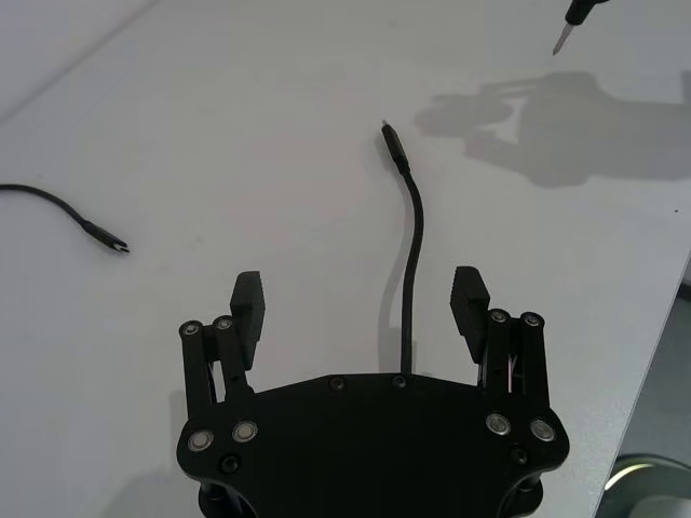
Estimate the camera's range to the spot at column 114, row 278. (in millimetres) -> 226 millimetres
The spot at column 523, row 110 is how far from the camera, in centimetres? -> 29.2 centimetres
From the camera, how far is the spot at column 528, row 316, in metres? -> 0.145 metres
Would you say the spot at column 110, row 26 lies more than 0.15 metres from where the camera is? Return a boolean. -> true
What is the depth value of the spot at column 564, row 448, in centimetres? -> 9.5 centimetres
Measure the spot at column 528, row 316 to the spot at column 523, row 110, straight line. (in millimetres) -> 199 millimetres
